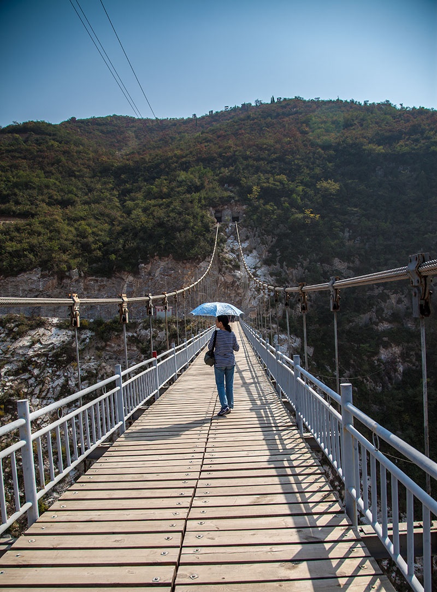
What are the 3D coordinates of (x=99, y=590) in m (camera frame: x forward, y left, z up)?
(1.74, 0.57, -1.40)

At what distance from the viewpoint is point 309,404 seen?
3652 millimetres

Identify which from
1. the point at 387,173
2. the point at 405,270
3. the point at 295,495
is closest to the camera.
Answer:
the point at 405,270

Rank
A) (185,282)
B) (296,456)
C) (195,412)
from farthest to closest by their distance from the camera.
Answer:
1. (185,282)
2. (195,412)
3. (296,456)

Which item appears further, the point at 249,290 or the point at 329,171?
the point at 329,171

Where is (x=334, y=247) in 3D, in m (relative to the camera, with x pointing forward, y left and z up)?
(32.12, -10.16, 4.25)

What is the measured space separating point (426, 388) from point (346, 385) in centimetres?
80

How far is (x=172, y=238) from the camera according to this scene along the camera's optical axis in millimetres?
29984

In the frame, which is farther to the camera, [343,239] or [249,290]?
[343,239]

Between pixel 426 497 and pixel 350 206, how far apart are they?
3919cm

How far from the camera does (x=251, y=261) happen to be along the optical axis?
3047 cm

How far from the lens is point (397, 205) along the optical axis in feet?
120

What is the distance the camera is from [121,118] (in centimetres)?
7669

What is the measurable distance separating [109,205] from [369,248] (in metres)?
24.5

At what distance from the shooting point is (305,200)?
37.4 meters

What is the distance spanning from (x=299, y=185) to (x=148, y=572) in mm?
40082

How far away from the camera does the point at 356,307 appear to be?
89.4ft

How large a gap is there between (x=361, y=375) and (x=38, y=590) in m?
23.3

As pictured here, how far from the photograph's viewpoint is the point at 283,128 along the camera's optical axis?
52.9m

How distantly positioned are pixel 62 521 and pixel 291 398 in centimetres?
292

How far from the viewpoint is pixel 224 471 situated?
3.18 m

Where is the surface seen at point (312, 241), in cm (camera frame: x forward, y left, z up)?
(3272, -844, 492)

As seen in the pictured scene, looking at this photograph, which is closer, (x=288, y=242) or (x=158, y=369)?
(x=158, y=369)
